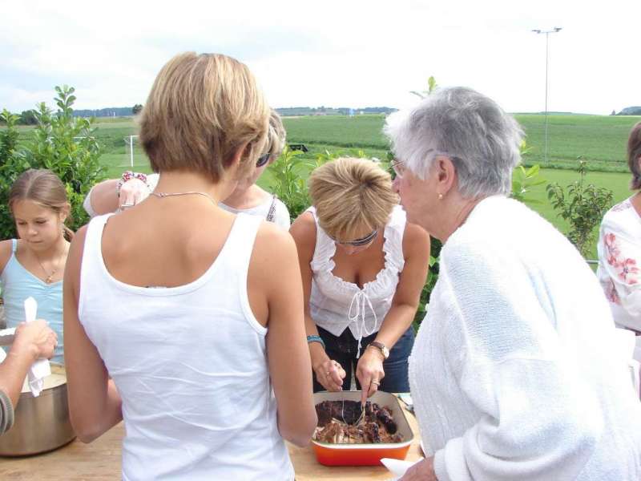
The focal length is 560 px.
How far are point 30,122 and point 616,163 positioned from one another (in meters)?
17.0

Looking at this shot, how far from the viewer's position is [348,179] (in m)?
2.13

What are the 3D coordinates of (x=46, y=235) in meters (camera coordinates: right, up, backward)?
(-1.22, 0.02, -2.51)

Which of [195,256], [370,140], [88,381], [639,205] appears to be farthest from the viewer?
[370,140]

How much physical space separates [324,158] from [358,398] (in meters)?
2.23

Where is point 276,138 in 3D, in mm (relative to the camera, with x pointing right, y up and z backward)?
(-156, 358, -1971)

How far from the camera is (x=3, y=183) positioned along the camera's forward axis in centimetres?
461

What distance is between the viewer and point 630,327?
250cm

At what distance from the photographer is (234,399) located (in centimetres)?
107

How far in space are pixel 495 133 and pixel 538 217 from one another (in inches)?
8.4

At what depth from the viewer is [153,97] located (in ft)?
3.45

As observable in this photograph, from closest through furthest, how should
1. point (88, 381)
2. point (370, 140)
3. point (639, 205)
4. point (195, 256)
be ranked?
point (195, 256), point (88, 381), point (639, 205), point (370, 140)

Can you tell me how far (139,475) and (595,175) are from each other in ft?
56.6

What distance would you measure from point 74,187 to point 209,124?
14.1 feet

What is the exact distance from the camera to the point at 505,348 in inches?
39.2

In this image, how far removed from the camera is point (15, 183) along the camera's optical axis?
260 centimetres

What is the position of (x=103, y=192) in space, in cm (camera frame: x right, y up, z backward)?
(-82, 18, -213)

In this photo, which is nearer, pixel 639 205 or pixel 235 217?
pixel 235 217

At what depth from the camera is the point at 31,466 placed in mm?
1559

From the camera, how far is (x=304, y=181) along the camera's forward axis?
396cm

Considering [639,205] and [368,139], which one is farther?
[368,139]

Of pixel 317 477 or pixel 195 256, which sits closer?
pixel 195 256

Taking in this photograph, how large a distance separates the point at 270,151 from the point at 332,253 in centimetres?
55
